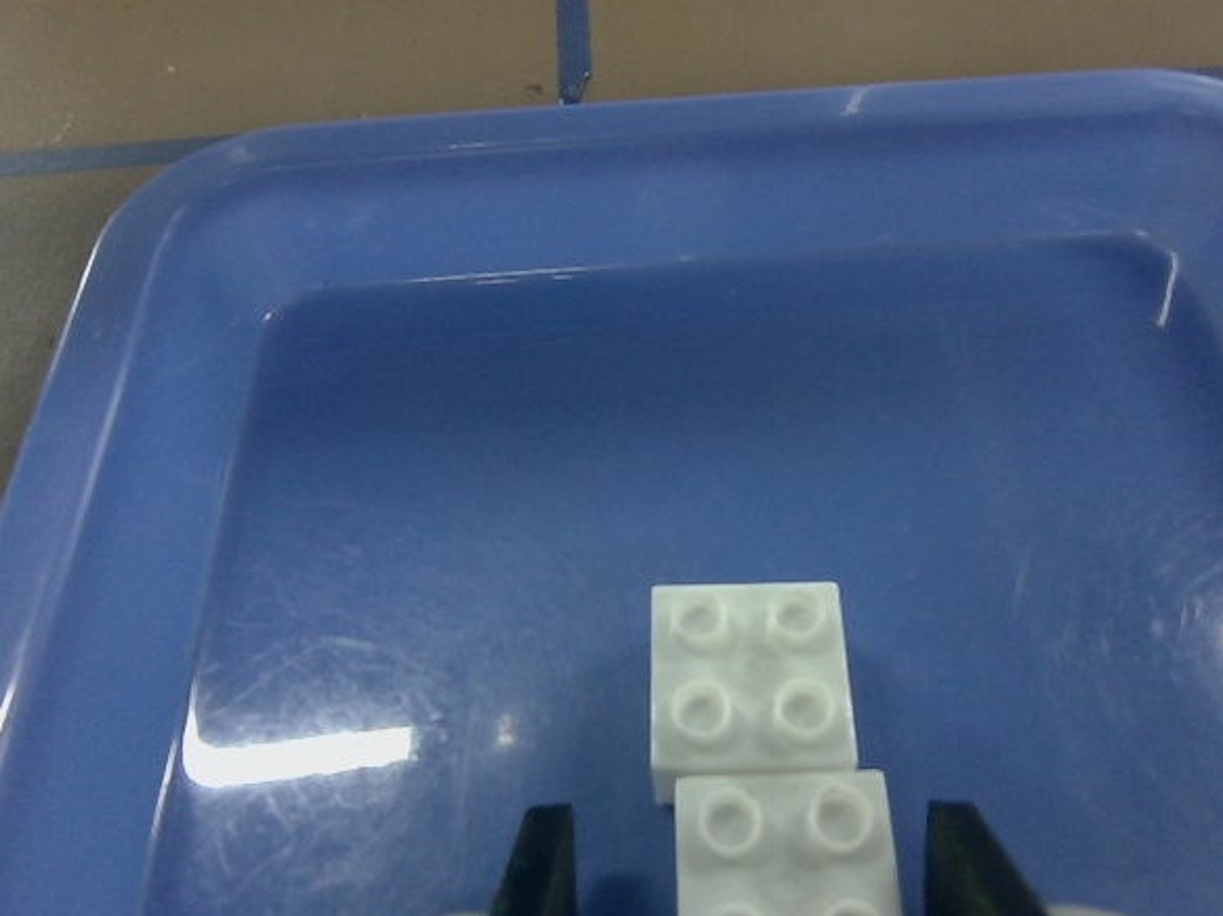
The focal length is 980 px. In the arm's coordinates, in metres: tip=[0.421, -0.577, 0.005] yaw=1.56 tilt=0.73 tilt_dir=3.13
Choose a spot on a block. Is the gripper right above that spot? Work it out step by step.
Block: at (786, 856)
Where the gripper would land: (748, 856)
Error right in the image ~ 0.004 m
Error up in the image ~ -0.006 m
Image right, in the arm's axes = (cos(yaw), sin(yaw)) = (cos(1.56), sin(1.56)) = (0.011, 1.000)
Image up, in the arm's axes = (-sin(yaw), cos(yaw)) = (-1.000, 0.011)
Move = error right * image right + error up * image up = 0.004 * (0.011, 1.000) + (-0.006) * (-1.000, 0.011) = (0.006, 0.004) m
Goal = tip + move = (0.421, -0.577) + (0.006, 0.004) = (0.427, -0.573) m
Length of the move = sqrt(0.006**2 + 0.004**2) = 0.007 m
Lined up (within 0.02 m)? 0.007 < 0.02, so yes
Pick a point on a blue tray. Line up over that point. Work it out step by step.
Blue tray: at (982, 356)
Where the gripper would land: (748, 856)
Error right in the image ~ 0.058 m
Error up in the image ~ 0.107 m
Image right, in the arm's axes = (cos(yaw), sin(yaw)) = (cos(1.56), sin(1.56)) = (0.011, 1.000)
Image up, in the arm's axes = (-sin(yaw), cos(yaw)) = (-1.000, 0.011)
Move = error right * image right + error up * image up = 0.058 * (0.011, 1.000) + 0.107 * (-1.000, 0.011) = (-0.106, 0.059) m
Goal = tip + move = (0.421, -0.577) + (-0.106, 0.059) = (0.315, -0.518) m
Length of the move = sqrt((-0.106)**2 + 0.059**2) = 0.121 m
Lined up before the move (within 0.02 m)? 0.121 >= 0.02, so no
